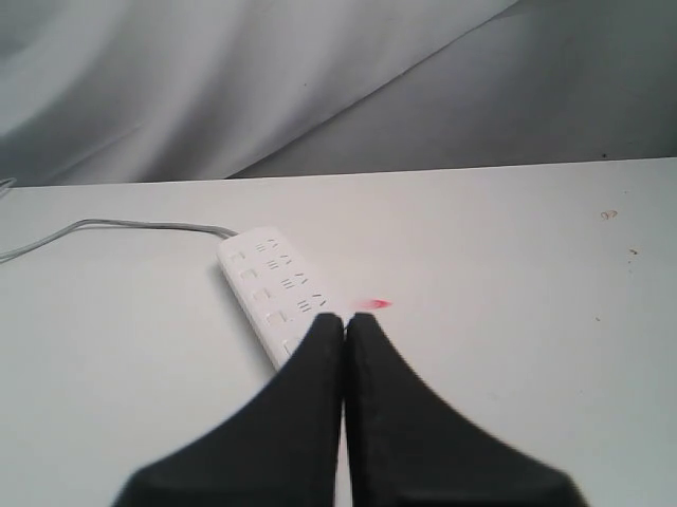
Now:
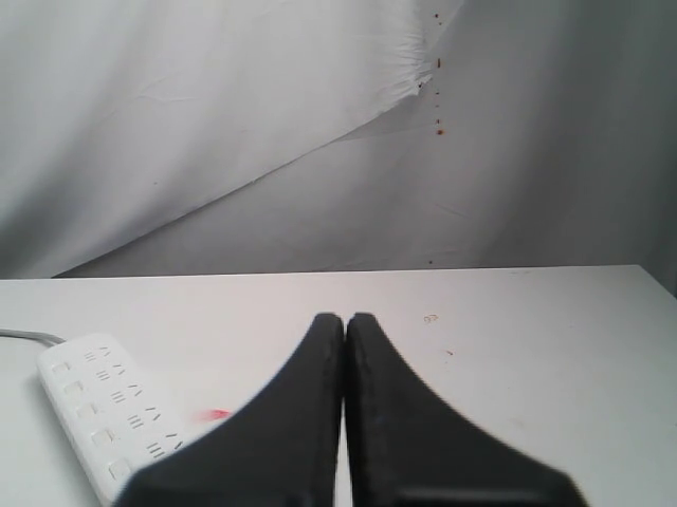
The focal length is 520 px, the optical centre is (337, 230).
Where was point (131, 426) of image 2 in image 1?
[301, 309]
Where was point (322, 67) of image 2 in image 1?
out of view
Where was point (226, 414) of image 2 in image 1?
[386, 304]
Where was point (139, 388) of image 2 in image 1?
[305, 276]
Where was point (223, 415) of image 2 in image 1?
[385, 305]
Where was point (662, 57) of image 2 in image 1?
out of view
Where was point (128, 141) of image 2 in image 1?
[277, 42]
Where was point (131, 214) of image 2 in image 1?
[284, 118]
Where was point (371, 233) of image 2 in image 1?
[532, 125]
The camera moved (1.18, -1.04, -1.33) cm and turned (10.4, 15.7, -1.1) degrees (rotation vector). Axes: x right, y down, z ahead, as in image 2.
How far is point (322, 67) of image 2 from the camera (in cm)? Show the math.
Match in image 1: out of view, so can't triangulate
Depth by eye ≈ 77.3 cm
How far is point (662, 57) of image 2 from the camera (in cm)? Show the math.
Match in image 1: out of view, so can't triangulate
Depth by eye ≈ 69.8 cm
